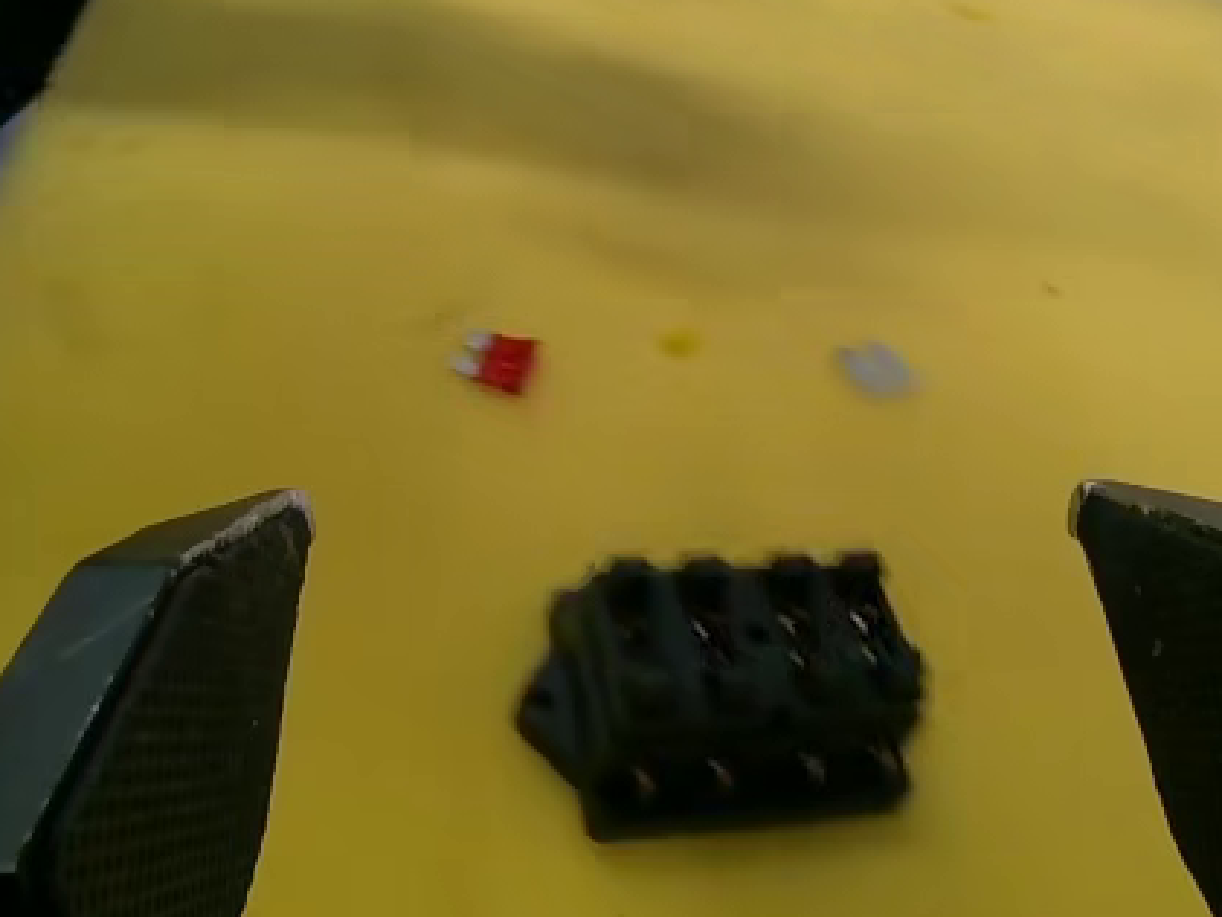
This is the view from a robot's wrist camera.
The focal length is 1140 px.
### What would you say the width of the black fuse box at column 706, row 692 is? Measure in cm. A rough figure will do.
About 5cm

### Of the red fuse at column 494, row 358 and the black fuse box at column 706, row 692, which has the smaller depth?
The black fuse box

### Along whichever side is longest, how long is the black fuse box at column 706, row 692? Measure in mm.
About 74mm

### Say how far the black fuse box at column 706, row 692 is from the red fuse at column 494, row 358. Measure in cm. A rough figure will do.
About 11cm

